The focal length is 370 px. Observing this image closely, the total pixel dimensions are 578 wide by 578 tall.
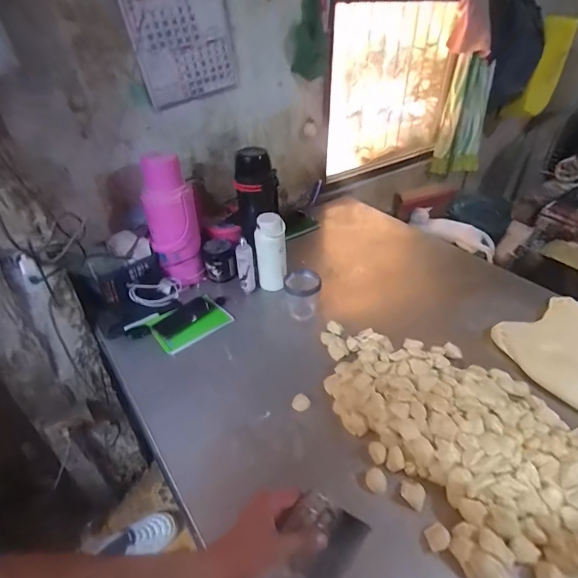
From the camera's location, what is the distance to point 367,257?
143.0 cm

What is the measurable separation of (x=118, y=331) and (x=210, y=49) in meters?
0.894

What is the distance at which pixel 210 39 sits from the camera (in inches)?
43.42

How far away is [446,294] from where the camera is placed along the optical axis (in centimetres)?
124.4

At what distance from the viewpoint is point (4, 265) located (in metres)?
0.842

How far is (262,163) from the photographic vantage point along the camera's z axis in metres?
1.127

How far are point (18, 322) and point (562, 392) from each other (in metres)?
1.396

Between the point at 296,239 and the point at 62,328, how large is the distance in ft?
2.875

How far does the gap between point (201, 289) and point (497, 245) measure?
159.2cm

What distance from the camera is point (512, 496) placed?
2.084ft

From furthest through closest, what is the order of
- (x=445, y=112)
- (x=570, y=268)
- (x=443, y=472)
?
(x=445, y=112)
(x=570, y=268)
(x=443, y=472)

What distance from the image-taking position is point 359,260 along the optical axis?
1406 mm

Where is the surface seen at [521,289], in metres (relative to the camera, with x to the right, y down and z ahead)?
(0.749, 0.001, 1.189)

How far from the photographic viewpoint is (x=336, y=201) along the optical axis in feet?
6.041

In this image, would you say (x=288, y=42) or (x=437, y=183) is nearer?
(x=288, y=42)

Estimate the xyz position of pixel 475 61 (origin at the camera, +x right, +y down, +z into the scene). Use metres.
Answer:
(0.920, -1.120, 1.816)

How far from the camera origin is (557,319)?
1.036 m

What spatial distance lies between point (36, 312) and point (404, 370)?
945 mm

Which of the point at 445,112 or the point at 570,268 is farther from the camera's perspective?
the point at 445,112

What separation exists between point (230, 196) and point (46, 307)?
69.8cm

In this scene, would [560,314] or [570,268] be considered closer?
[560,314]

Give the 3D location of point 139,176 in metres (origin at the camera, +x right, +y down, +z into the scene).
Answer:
(-0.457, -0.345, 1.130)

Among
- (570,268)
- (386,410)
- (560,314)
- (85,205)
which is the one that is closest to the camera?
(386,410)
